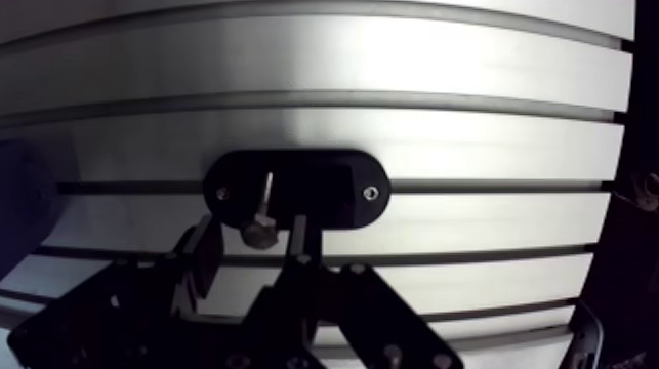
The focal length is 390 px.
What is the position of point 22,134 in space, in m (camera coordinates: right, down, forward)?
(-0.209, -0.035, 0.205)

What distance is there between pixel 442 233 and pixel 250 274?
4.87 inches

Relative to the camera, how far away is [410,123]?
0.694 ft

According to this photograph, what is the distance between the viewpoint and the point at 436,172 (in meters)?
0.222

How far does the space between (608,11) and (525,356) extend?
26.1 centimetres

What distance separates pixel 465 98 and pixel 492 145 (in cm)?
3.1

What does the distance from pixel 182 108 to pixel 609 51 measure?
0.878ft

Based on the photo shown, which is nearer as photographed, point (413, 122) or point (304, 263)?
point (304, 263)

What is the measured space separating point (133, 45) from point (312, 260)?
0.159 meters

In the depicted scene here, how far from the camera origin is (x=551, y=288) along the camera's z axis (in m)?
0.257

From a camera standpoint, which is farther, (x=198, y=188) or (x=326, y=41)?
(x=198, y=188)

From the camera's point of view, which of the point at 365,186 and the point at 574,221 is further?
the point at 574,221

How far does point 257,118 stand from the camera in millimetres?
209

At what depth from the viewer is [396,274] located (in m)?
0.246

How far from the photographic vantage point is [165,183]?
0.746 feet

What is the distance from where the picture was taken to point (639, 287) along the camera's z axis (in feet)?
4.728

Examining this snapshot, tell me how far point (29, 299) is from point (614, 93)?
0.480 meters

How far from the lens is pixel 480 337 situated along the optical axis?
0.889ft

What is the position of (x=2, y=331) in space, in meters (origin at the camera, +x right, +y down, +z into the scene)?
(-0.306, 0.136, 0.253)

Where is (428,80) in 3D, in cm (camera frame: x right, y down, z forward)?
(5.4, -5.6, 20.3)

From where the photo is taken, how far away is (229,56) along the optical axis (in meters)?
0.196
